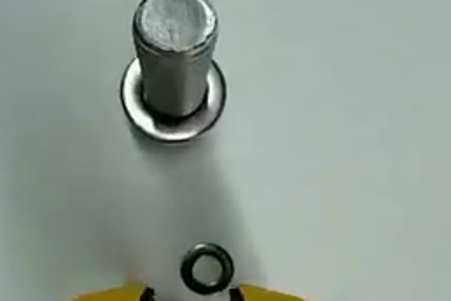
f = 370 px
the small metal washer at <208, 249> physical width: 1.9 cm
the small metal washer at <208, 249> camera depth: 12.7 cm
